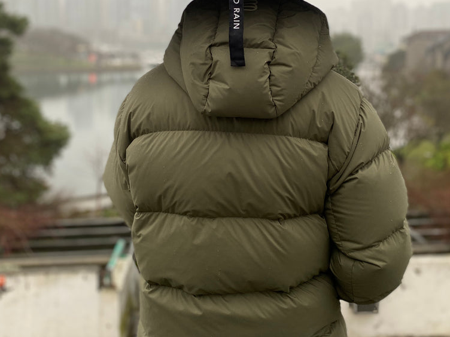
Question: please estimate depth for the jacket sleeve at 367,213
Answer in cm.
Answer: About 146.2 centimetres from the camera.

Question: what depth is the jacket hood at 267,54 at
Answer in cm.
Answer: It's 135.7 centimetres away.

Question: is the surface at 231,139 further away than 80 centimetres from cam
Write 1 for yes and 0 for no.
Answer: 1

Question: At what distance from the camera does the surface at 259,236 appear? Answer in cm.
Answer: Its depth is about 145.1 centimetres.

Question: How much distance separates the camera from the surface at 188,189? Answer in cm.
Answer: The depth is 142.5 centimetres.

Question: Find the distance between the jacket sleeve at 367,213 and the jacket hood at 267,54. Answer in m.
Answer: approx 0.418 metres

